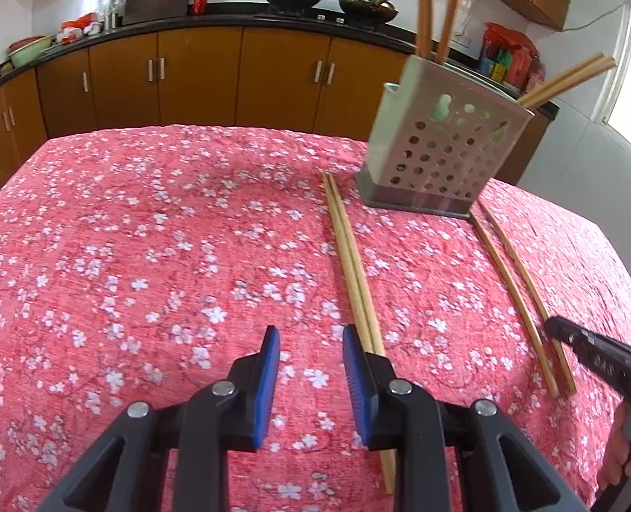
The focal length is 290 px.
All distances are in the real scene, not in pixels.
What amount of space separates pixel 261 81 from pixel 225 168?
110.5cm

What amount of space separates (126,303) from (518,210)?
0.49 meters

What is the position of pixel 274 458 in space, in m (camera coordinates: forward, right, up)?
(0.112, -0.020, -0.098)

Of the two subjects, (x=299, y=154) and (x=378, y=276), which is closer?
(x=378, y=276)

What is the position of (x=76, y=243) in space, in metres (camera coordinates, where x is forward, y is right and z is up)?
(0.168, -0.188, 0.012)

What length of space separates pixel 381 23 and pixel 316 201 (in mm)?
1830

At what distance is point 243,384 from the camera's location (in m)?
0.08

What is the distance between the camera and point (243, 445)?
0.06 m

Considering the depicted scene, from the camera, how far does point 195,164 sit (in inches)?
10.21

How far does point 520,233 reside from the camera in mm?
307

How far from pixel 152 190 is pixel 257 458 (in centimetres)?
22.8

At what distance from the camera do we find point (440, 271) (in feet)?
0.73

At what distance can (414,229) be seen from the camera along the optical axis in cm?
25.5

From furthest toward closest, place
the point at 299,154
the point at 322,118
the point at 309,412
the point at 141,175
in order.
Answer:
the point at 322,118 > the point at 299,154 > the point at 141,175 > the point at 309,412

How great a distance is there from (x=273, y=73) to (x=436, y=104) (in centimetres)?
116.7

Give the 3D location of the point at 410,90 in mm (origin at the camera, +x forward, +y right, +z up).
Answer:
(179, 71, 124)

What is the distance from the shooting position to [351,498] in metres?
0.10

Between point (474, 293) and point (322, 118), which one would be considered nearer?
point (474, 293)

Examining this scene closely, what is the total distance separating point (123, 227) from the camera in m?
0.19

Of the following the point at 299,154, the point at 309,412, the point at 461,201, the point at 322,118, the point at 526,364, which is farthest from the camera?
the point at 322,118

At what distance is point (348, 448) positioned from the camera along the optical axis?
0.12m

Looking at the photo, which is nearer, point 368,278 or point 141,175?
point 368,278

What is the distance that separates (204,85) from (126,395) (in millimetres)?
1333
